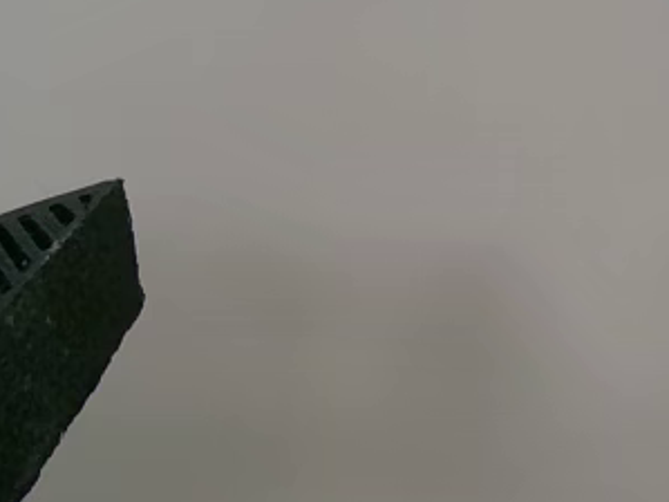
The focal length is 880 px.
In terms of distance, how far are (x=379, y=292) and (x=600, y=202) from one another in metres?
0.095

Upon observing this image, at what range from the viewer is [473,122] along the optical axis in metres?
0.371

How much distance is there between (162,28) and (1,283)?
0.350 metres

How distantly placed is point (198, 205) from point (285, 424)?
0.104 meters

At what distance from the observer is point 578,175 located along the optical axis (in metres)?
0.347

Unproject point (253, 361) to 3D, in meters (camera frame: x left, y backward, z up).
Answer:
(0.027, -0.317, -0.038)

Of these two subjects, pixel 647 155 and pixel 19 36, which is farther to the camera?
pixel 19 36

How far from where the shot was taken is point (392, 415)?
11.73 inches

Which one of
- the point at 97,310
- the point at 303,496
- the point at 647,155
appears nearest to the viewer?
the point at 97,310

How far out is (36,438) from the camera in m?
0.104

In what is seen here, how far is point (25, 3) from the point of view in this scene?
0.453m

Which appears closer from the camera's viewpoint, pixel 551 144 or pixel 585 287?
pixel 585 287

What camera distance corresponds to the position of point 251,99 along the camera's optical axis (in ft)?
1.293

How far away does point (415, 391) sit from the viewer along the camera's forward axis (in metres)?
0.302

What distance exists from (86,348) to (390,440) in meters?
0.193

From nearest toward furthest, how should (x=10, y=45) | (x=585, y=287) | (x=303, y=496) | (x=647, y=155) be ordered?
1. (x=303, y=496)
2. (x=585, y=287)
3. (x=647, y=155)
4. (x=10, y=45)

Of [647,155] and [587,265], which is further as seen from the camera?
[647,155]

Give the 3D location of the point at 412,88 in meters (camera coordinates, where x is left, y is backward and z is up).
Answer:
(-0.035, -0.387, 0.072)

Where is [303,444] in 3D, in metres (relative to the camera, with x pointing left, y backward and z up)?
(0.009, -0.297, -0.063)

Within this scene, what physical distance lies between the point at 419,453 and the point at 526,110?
0.160 meters

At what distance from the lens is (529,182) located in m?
0.348

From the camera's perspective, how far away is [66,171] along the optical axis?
1.252ft

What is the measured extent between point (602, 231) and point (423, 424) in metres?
0.104
